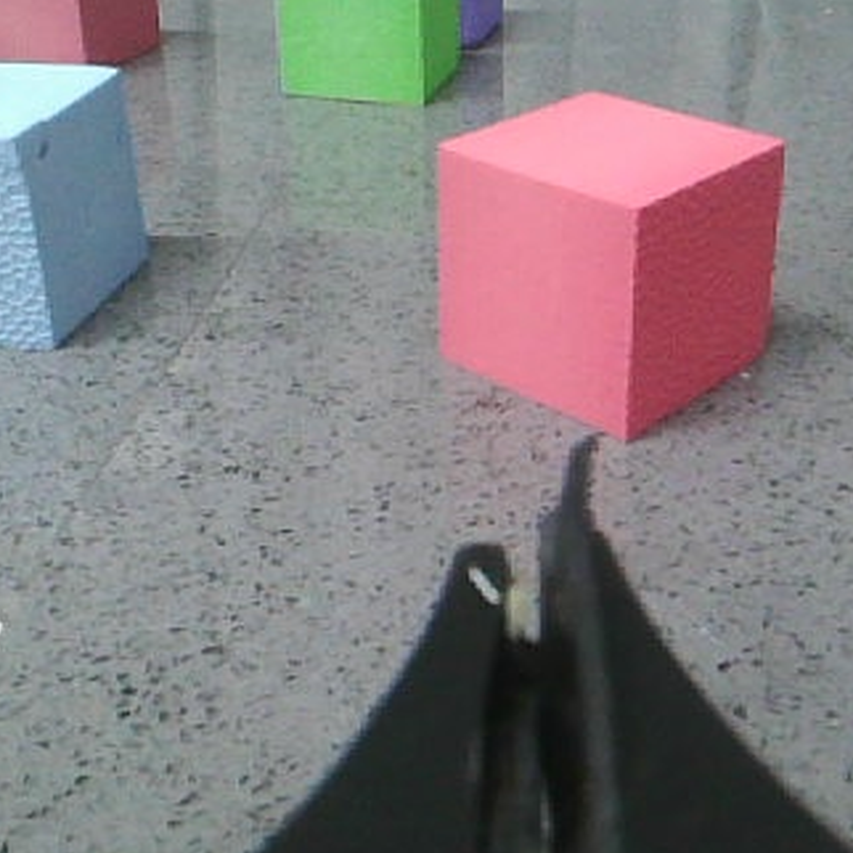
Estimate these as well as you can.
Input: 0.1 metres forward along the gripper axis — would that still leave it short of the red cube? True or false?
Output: true
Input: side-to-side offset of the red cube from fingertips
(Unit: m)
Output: 0.017 to the right
